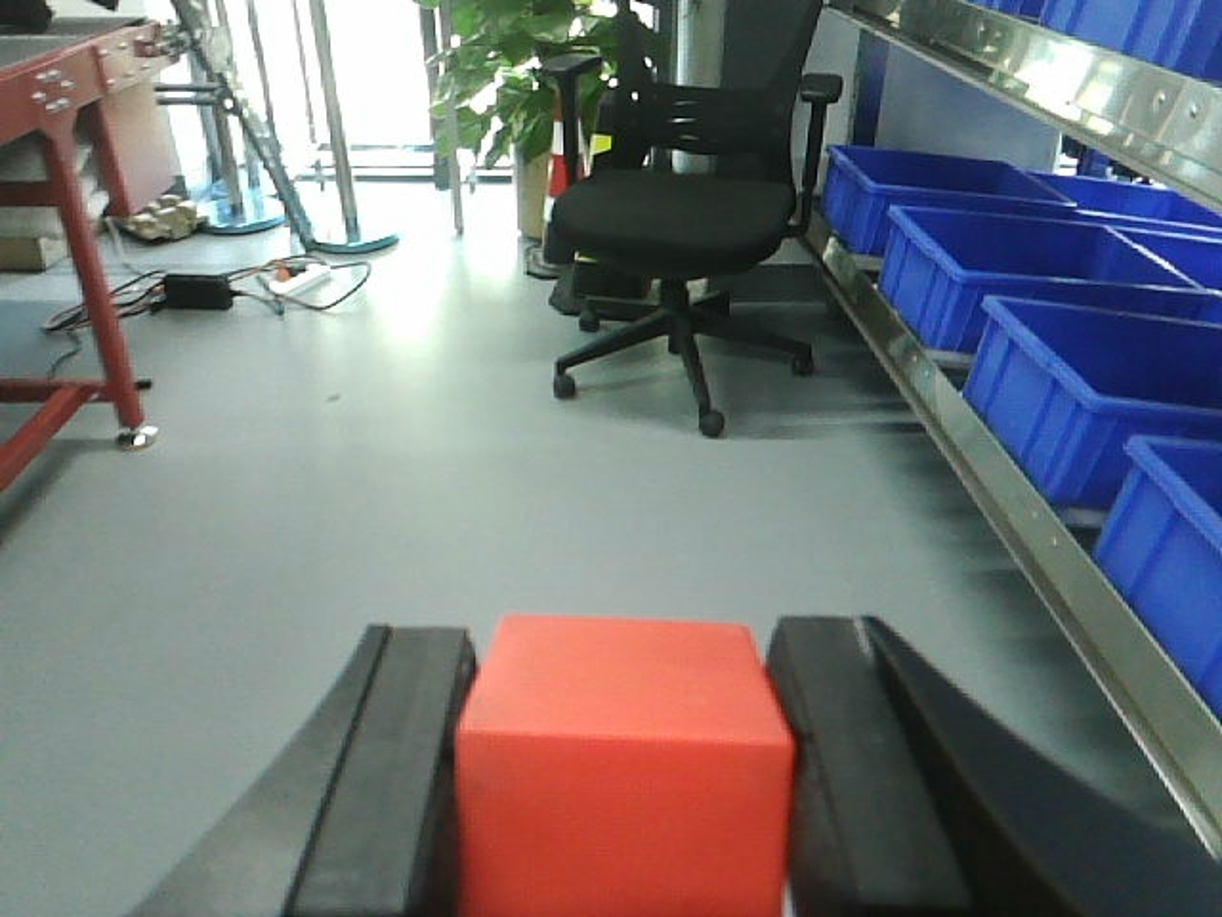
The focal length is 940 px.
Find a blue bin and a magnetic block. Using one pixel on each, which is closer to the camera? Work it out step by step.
Blue bin: at (1066, 381), depth ≈ 121.8 cm
Magnetic block: at (625, 763), depth ≈ 8.9 cm
Comparison: 8.9 < 121.8
Closer to the camera: magnetic block
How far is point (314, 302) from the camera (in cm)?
264.8
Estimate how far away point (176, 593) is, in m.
1.605
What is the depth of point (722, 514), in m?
1.788
